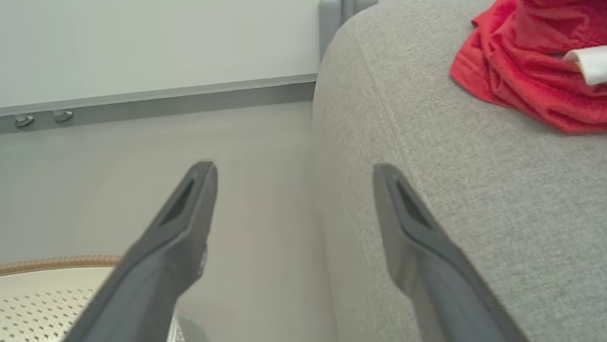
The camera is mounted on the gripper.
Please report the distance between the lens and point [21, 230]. Somewhere near 623 millimeters.
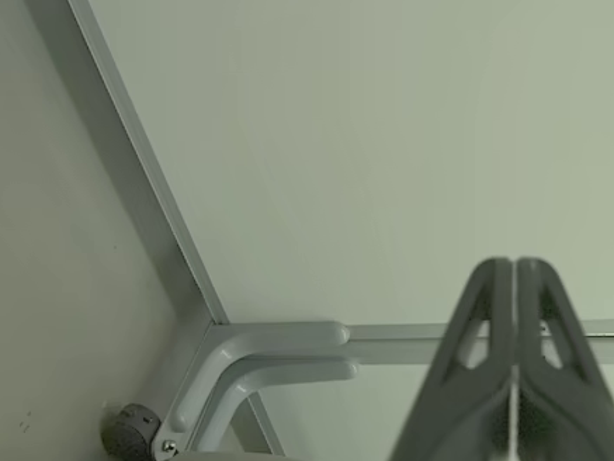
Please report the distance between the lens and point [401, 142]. Somewhere near 714 millimeters.
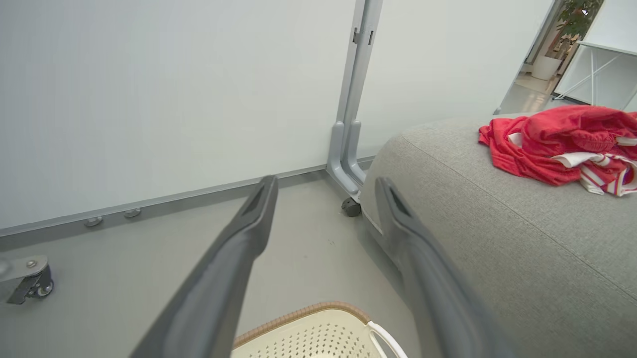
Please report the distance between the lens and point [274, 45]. Somewhere near 543 millimeters.
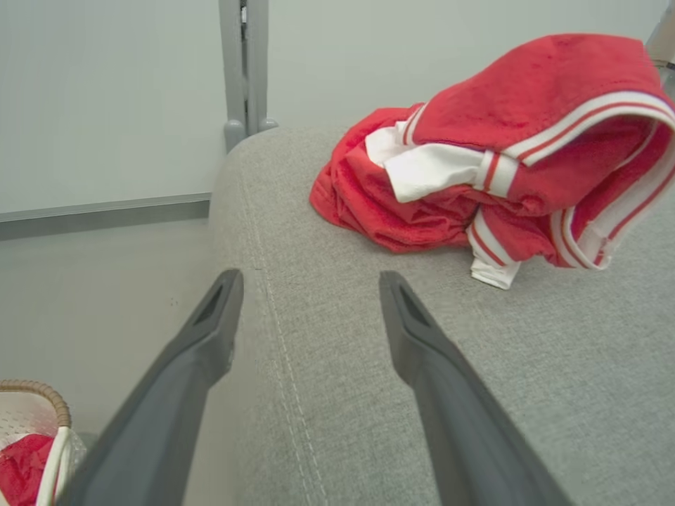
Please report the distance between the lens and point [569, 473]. Somewhere near 149 millimeters.
